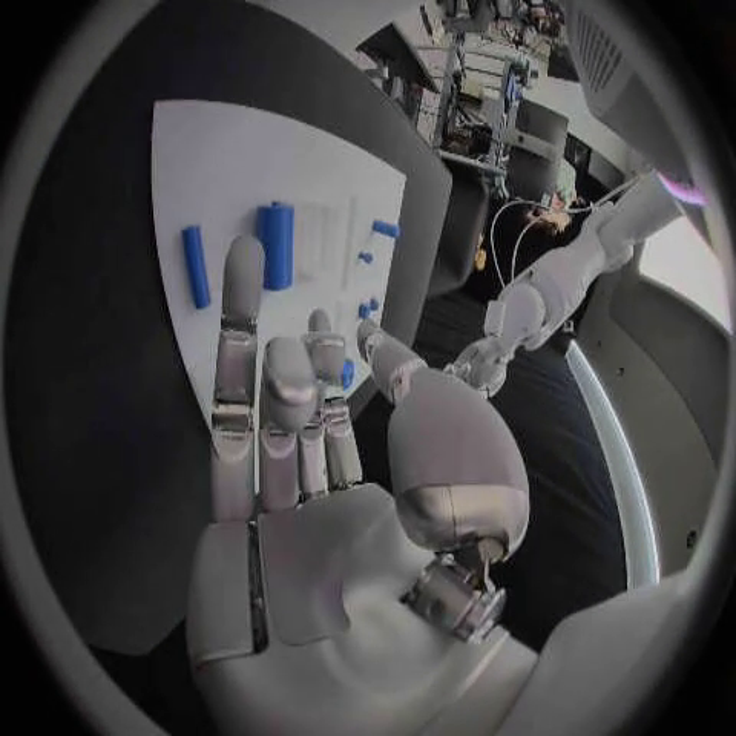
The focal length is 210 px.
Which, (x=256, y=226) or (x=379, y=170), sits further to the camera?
(x=379, y=170)

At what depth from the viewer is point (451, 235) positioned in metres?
1.273

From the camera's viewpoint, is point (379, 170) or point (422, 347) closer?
point (379, 170)

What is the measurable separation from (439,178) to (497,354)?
424 millimetres

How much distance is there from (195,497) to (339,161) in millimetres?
378

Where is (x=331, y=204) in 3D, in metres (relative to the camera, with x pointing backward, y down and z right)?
(-0.213, -0.154, -0.035)

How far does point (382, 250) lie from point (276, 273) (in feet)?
0.820

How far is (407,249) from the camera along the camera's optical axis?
464 millimetres

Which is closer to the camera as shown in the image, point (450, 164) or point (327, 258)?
point (327, 258)

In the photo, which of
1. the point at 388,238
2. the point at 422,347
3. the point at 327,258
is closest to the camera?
the point at 327,258

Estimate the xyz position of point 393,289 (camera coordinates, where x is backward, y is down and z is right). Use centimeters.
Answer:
(-48.4, -15.3, 7.6)

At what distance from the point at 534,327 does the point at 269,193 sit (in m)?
0.409

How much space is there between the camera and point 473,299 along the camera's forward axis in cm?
266.8

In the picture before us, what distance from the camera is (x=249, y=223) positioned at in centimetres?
14.6

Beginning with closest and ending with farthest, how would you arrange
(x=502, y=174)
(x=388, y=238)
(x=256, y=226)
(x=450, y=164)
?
1. (x=256, y=226)
2. (x=388, y=238)
3. (x=502, y=174)
4. (x=450, y=164)

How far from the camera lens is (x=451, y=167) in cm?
103.1

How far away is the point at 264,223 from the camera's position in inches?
5.54

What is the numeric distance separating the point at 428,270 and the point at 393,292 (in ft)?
0.993

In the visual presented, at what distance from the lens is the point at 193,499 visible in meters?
0.193

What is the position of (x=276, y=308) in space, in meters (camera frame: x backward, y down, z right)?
(-0.210, -0.051, -0.093)

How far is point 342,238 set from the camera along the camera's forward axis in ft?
0.825

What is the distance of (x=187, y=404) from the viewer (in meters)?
0.158

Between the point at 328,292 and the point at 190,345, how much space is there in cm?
18.1
